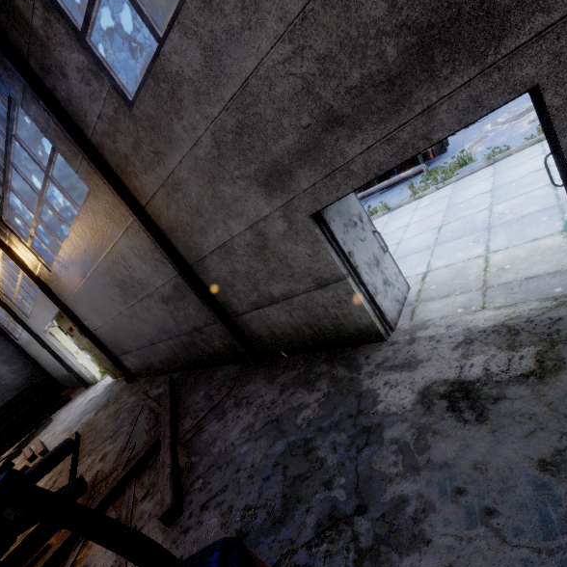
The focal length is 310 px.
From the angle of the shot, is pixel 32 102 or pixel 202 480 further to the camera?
pixel 32 102

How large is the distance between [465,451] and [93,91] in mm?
6508

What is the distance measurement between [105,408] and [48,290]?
476cm

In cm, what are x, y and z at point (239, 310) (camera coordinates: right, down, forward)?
(-87, 53, 601)

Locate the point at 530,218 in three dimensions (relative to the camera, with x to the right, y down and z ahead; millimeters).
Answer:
(4151, -1087, 5341)

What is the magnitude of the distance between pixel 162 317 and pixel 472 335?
6783mm

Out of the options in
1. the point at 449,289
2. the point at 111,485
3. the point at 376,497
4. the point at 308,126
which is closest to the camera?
the point at 376,497

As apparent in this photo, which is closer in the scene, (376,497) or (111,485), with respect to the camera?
(376,497)

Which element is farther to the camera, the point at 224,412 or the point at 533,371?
the point at 224,412

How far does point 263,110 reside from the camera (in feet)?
11.7

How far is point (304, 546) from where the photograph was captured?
2.77 m

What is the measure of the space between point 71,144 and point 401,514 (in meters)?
7.27

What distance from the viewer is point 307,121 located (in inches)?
134

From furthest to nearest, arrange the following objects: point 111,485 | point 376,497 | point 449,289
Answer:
1. point 111,485
2. point 449,289
3. point 376,497

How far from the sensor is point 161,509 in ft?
13.2

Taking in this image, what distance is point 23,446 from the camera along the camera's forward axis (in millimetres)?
13781

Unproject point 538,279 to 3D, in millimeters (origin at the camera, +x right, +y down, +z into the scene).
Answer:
(3268, -50, 4055)

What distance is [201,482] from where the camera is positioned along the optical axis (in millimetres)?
4389

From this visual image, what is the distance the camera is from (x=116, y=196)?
543 centimetres

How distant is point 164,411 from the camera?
22.6 feet

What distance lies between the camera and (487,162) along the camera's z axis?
28.6 feet

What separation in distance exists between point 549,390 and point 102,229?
781 cm

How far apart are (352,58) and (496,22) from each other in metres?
1.09
